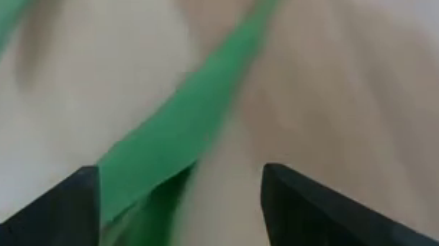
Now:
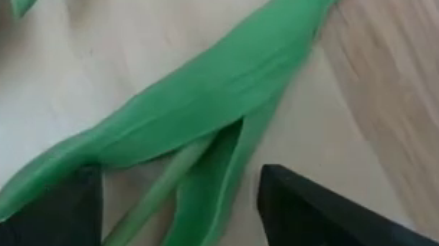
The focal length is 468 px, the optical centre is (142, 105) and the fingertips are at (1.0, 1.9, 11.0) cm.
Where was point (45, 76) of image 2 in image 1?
out of view
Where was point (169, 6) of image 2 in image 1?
[104, 73]
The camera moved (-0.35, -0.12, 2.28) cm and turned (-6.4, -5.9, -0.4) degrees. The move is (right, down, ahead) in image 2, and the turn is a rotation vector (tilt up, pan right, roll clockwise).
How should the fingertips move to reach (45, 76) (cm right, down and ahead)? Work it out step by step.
Same point in image 1: out of view, so can't triangulate
Depth ~ 12.0 cm
Right of the camera = (x - centre x) * depth / focal length = (45 - 142) * 12.0 / 468 = -2.5 cm
Down from the camera = (y - centre y) * depth / focal length = (76 - 105) * 12.0 / 468 = -0.7 cm
Offset = (right, down, depth) - fingertips = (-2.5, -0.7, 12.0) - (1.0, 1.9, 11.0) = (-3.5, -2.6, 1.0) cm
Between the fingers? no
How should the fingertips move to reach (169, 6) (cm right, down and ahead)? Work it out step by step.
Same point in image 1: (104, 73)
Lens distortion: small
Without the rotation = (104, 73) rotated by (6.4, 5.9, 0.4) degrees = (153, 20)
Disparity in x = 153 - 169 = -16 px
Pixels from centre = 153 - 142 = 11 px
Depth = (focal length * move right - pixels from centre * move ahead) / disparity = (468 * (-0.35) - 11 * 2.28) / (-16) = (-163.8 - 25.08) / (-16) = -188.88 / (-16) = 11.8 cm
Right of the camera = (x - centre x) * depth / focal length = (169 - 142) * 11.8 / 468 = 0.7 cm
Down from the camera = (y - centre y) * depth / focal length = (6 - 105) * 11.8 / 468 = -2.5 cm
Offset = (right, down, depth) - fingertips = (0.7, -2.5, 11.8) - (1.0, 1.9, 11.0) = (-0.3, -4.4, 0.8) cm
Between the fingers? no
